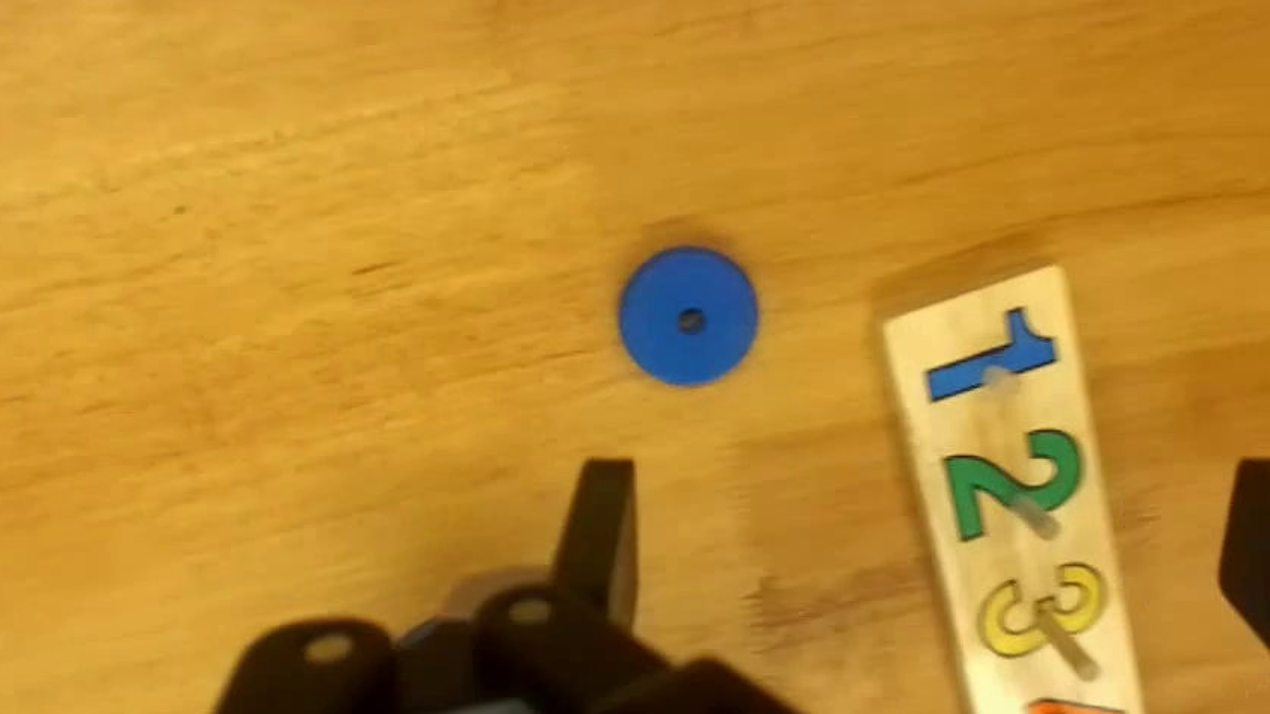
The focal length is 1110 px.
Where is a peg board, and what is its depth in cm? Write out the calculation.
Pixel: (1018, 553)
Opposite edges: (928, 532), (1106, 499)
Size in pixels = √((1106 − 928)² + (532 − 499)²) = 181 px
Actual size ≈ 5.5 cm
Depth = focal length × actual size / size in pixels = 1110 × 5.5 / 181 = 33.7 cm
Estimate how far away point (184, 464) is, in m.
0.291
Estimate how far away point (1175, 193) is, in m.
0.316
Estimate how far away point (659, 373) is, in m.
0.300
